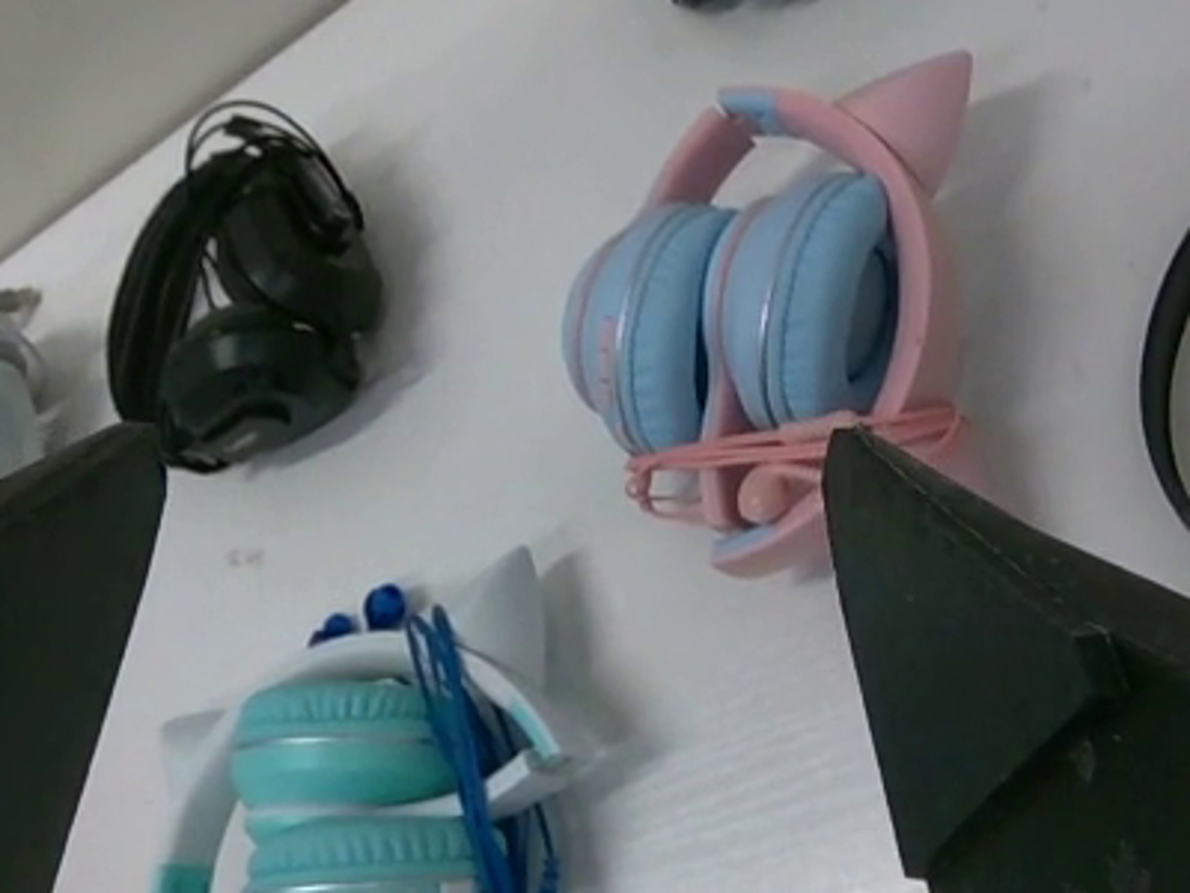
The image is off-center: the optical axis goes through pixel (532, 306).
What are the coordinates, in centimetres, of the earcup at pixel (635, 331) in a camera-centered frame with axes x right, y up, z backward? [3.3, -0.8, -37.2]
